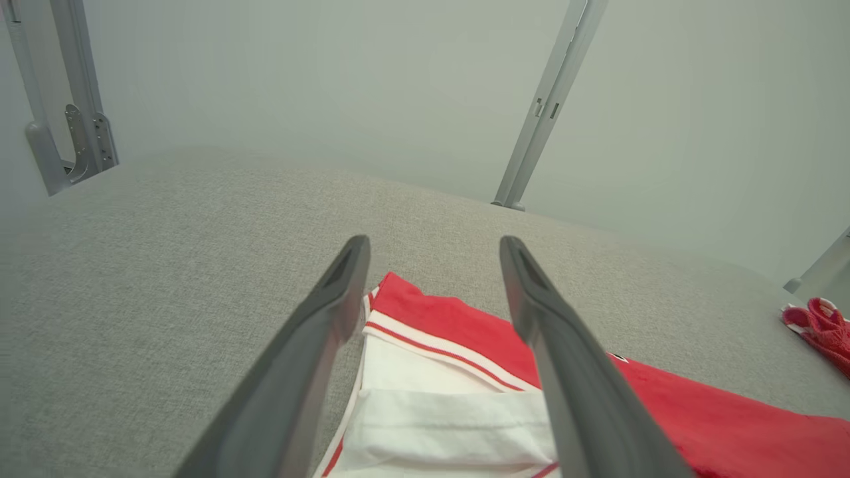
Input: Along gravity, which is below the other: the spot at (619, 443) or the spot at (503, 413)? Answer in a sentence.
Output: The spot at (503, 413) is lower.
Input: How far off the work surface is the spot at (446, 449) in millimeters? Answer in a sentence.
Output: Its height is 24 mm.
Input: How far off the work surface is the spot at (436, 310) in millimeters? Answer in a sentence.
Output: Its height is 22 mm.
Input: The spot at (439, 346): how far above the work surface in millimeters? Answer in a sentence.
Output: It's 15 mm up.
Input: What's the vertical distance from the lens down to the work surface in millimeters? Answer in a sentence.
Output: The camera is at 204 mm.
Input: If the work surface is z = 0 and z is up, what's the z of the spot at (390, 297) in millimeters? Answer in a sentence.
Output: It's 24 mm up.
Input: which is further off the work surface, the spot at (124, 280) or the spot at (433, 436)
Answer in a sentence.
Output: It's the spot at (433, 436).
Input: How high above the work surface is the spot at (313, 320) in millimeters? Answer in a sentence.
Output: Its height is 143 mm.
